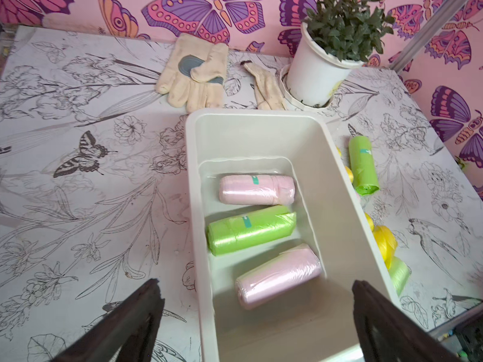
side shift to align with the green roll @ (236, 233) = 3.3 centimeters left
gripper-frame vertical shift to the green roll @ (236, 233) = 12.3 centimeters down
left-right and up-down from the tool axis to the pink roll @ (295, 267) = 5.6 centimeters right, 16.7 centimeters down
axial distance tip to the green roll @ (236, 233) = 17.9 centimeters
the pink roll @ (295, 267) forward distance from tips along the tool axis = 15.7 centimeters
